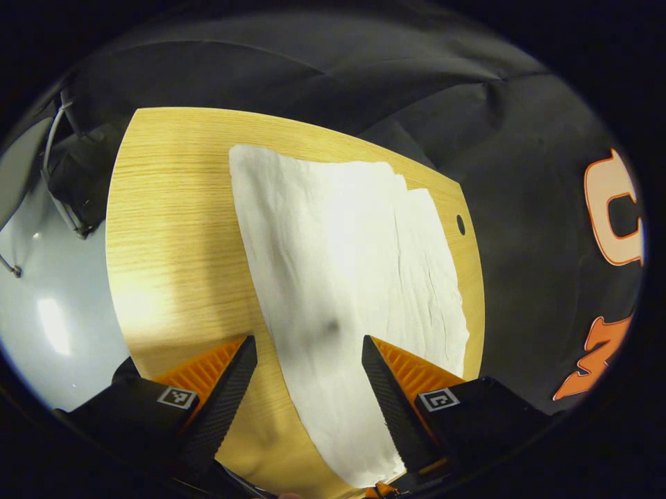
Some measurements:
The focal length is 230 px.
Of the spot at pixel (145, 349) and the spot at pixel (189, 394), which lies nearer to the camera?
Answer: the spot at pixel (189, 394)
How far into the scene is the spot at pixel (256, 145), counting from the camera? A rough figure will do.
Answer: 188 mm
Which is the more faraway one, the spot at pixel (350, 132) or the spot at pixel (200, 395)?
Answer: the spot at pixel (350, 132)
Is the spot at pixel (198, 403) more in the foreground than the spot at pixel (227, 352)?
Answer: yep
